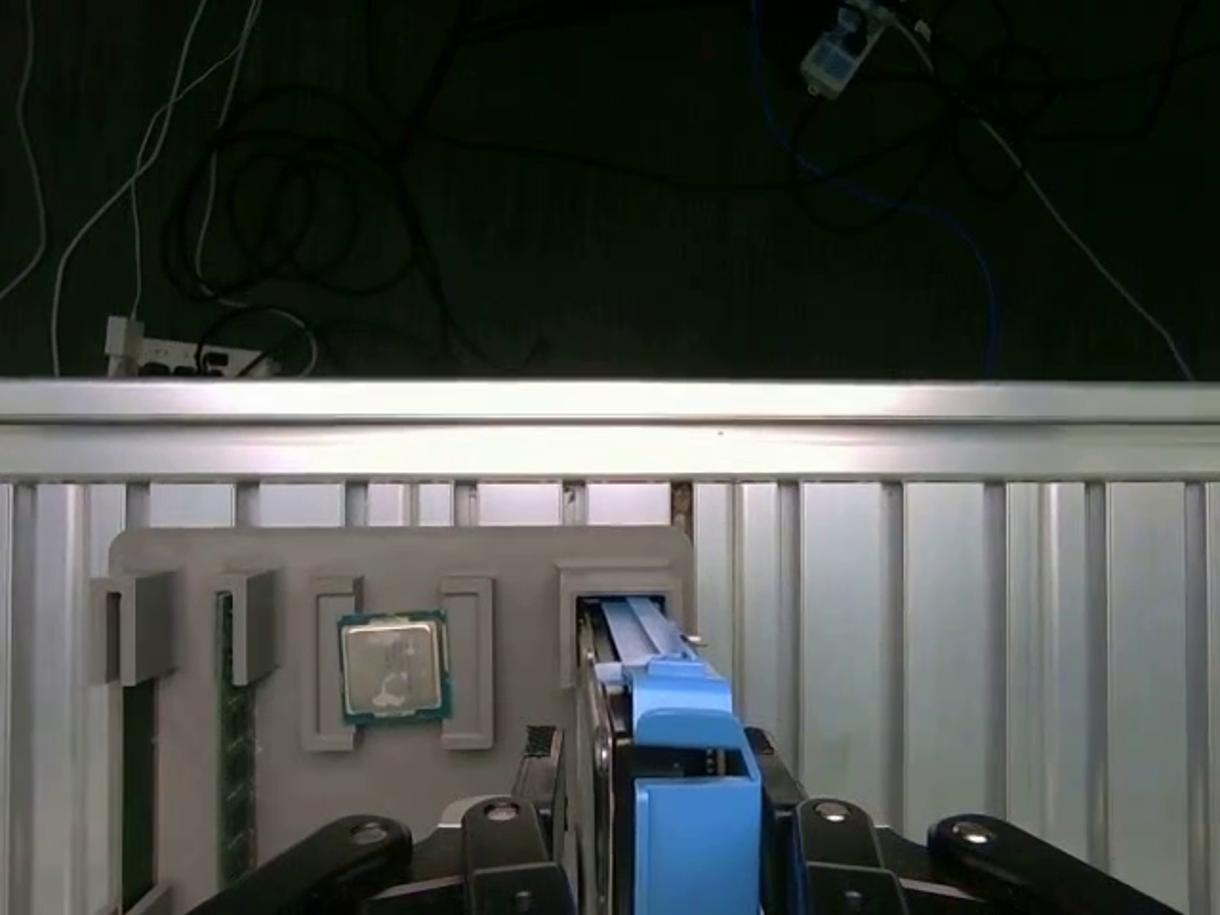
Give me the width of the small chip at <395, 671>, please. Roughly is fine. 34 millimeters
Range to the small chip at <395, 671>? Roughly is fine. 253 millimeters
